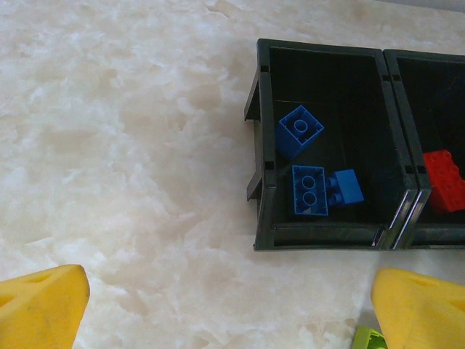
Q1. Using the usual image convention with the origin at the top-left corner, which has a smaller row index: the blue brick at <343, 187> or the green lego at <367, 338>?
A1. the blue brick

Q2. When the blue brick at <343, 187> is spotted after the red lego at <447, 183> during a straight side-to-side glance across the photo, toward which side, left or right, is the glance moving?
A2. left

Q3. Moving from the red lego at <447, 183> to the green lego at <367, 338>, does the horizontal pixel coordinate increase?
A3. no

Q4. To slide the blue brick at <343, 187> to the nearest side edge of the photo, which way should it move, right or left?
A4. right

